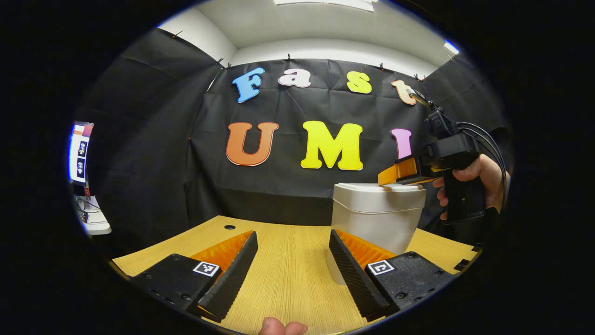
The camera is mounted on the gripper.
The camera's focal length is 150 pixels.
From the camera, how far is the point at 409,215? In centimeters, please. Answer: 21.6 cm.
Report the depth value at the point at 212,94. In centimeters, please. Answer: 76.1 cm.
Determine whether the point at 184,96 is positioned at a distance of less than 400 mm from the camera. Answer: No.
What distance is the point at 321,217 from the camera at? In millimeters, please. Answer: 733 mm.
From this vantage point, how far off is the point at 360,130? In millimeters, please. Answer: 762 mm.
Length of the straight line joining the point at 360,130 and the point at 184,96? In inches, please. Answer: 42.5 in.
